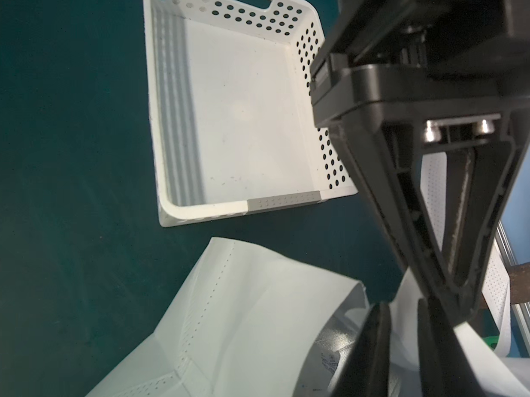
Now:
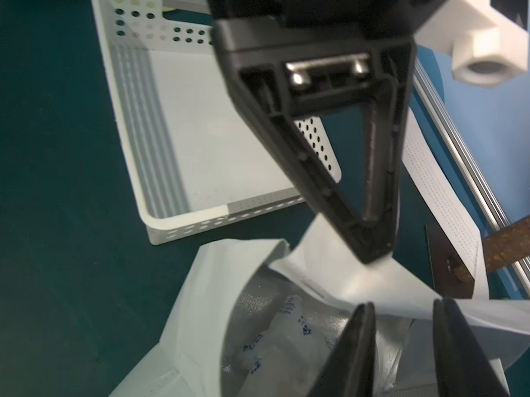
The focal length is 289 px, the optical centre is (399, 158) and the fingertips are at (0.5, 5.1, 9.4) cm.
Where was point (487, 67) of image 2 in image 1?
out of view
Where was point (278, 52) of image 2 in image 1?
[419, 106]
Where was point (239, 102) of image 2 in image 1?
[364, 150]
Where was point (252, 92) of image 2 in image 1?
[387, 146]
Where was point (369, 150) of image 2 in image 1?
[458, 202]
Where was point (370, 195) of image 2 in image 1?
[454, 252]
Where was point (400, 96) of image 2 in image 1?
[515, 158]
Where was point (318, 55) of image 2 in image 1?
[456, 114]
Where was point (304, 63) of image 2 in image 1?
[443, 121]
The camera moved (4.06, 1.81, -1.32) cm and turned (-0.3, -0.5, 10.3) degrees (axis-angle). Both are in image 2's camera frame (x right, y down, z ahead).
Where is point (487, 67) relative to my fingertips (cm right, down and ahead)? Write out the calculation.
Match in image 1: out of view, so can't triangulate
Depth by eye ≈ 15.2 cm
Right of the camera ≈ 4.6 cm
Down from the camera ≈ -4.5 cm
From the fingertips = (right, down, depth) − fingertips = (4.6, -4.5, 15.2) − (0.5, 5.1, 9.4) = (4.1, -9.6, 5.8) cm
Would closing now pinch that exact spot? no
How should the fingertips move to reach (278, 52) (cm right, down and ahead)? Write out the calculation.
Match in image 1: (419, 106)
Lens distortion: small
Corrected for the turn = (419, 106) rotated by (0.3, 0.5, -10.3) degrees = (412, 101)
Shift in x = 412 − 278 = 134 px
Pixels from centre = 412 − 399 = 13 px
Depth = (focal length × move right − pixels from centre × move ahead) ÷ shift = (289 × 4.06 − 13 × (-1.32)) ÷ 134 = (1173.34 − (-17.16)) ÷ 134 = 1190.5 ÷ 134 = 8.9 cm
Right of the camera ≈ -3.7 cm
Down from the camera ≈ -3.0 cm
From the fingertips = (right, down, depth) − fingertips = (-3.7, -3.0, 8.9) − (0.5, 5.1, 9.4) = (-4.2, -8.1, -0.5) cm
Would closing now pinch that exact spot? no
